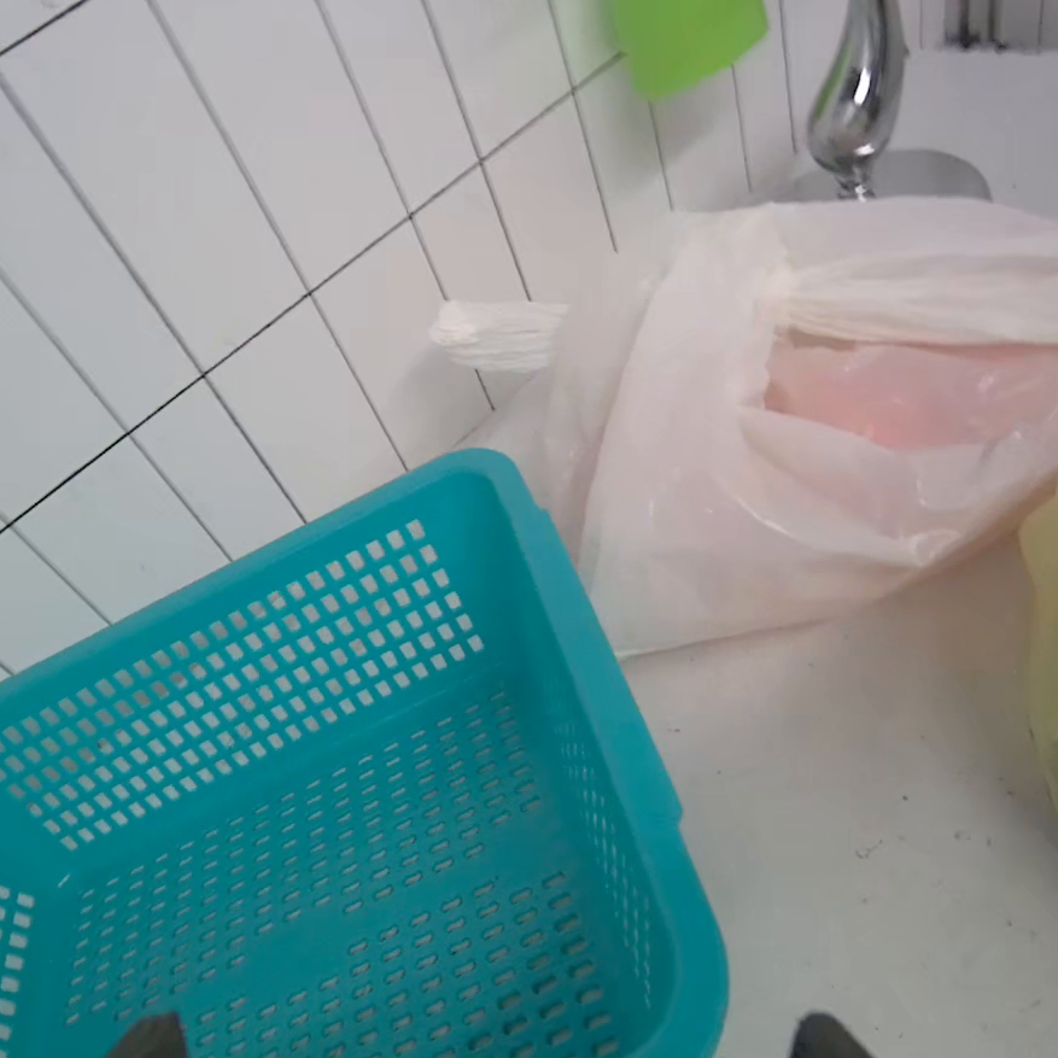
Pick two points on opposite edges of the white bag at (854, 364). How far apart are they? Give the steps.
Physical size: about 16.5 cm
Endpoints: (792, 203), (932, 566)
Apparent size = sqrt((932 - 792)^2 + (566 - 203)^2) = 389 px
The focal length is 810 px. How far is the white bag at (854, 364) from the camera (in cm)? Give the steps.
Distance from the camera = focal length * physical size / apparent size = 810 * 16.5 / 389 = 34.4 cm
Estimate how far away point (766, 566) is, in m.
0.302
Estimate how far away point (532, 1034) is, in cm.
29.2
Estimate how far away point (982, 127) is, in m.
0.525
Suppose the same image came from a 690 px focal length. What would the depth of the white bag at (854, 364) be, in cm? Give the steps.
Distance from the camera = focal length * physical size / apparent size = 690 * 16.5 / 389 = 29.3 cm
